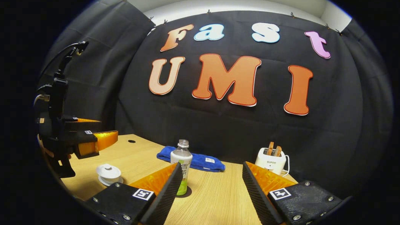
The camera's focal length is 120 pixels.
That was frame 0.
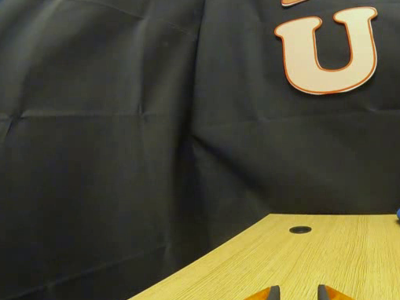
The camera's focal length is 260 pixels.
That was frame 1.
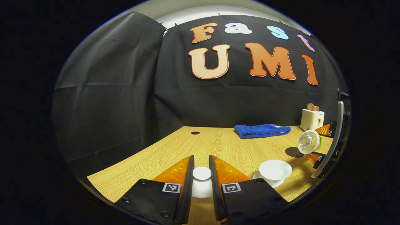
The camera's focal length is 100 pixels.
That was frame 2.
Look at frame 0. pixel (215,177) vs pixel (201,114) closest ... pixel (215,177)
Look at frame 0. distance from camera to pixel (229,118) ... 640 mm
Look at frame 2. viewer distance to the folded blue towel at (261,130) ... 517 mm
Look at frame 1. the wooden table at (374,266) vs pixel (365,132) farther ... pixel (365,132)
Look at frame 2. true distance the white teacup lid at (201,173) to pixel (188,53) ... 940 mm
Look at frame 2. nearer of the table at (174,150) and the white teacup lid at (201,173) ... the white teacup lid
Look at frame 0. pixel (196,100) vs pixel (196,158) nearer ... pixel (196,158)
